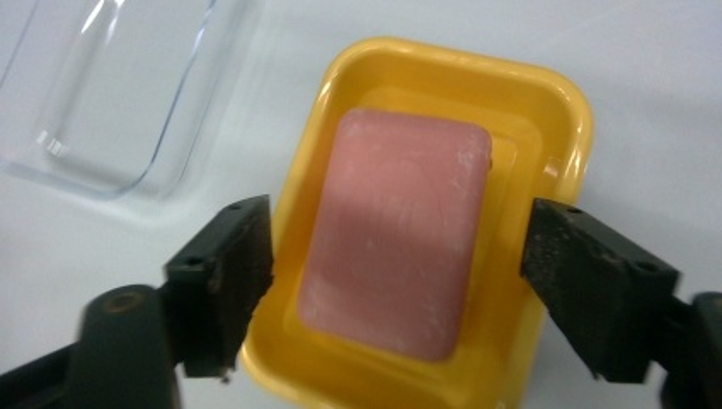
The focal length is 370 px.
[INFO] width of the pink soap bar seen at x=382, y=293 in scene (centimetres): 5.0
[INFO] distance from camera to the pink soap bar seen at x=382, y=293 (centimetres): 11.3
[INFO] the pink soap bar seen at x=382, y=293 long side (centimetres): 7.4
